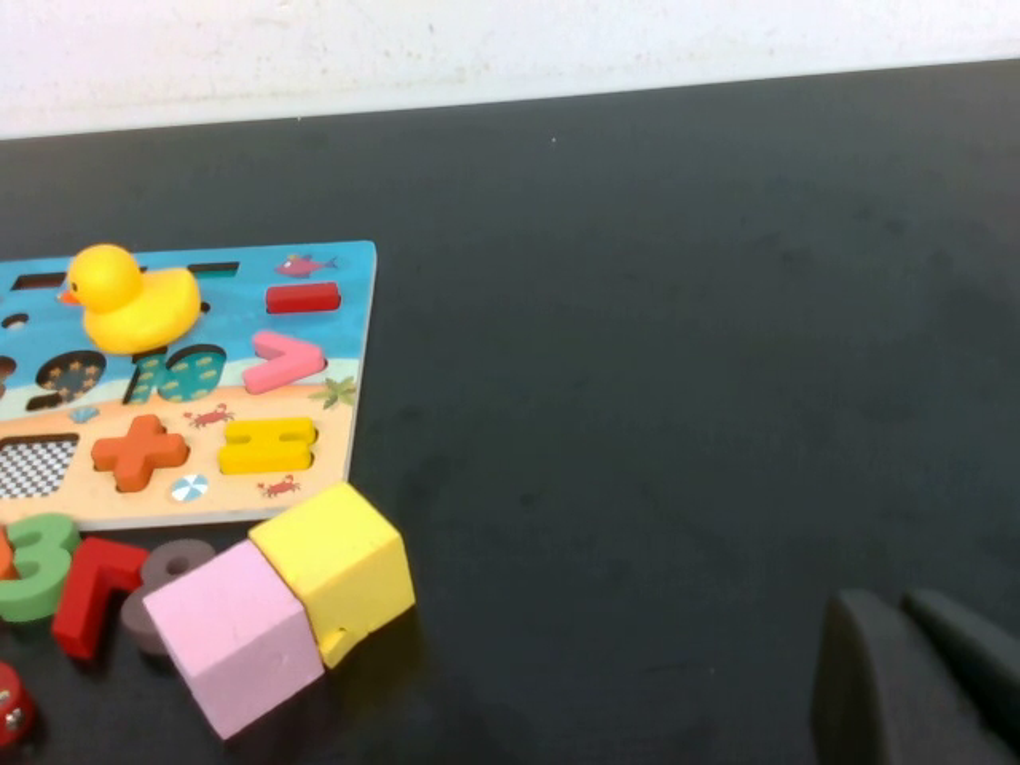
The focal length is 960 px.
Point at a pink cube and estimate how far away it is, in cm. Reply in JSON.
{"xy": [239, 636], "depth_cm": 27.2}
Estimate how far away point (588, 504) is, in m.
0.351
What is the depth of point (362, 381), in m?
0.399
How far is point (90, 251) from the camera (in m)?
0.396
